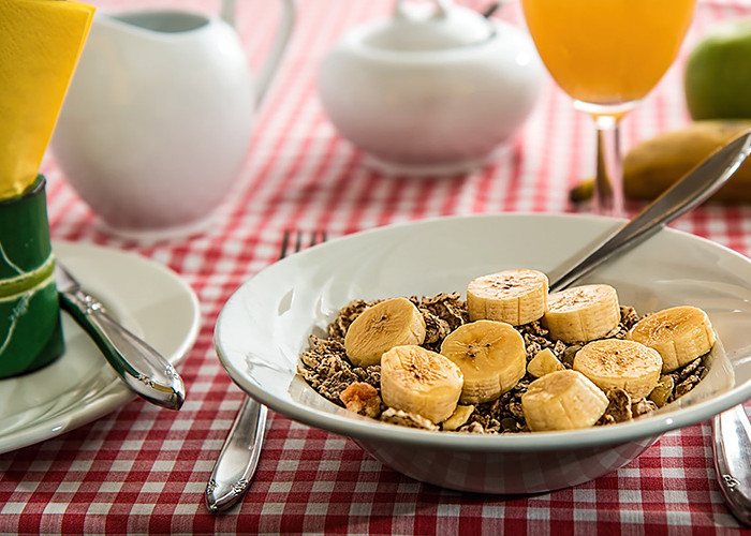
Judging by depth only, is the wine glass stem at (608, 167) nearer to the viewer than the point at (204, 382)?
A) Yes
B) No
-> B
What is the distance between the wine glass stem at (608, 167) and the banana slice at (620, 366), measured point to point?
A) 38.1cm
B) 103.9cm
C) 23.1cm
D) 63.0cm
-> C
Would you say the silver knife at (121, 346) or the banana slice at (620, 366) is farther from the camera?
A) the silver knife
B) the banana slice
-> A
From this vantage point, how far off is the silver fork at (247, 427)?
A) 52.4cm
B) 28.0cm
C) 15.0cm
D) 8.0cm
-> A
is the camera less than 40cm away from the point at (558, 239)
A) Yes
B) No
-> B
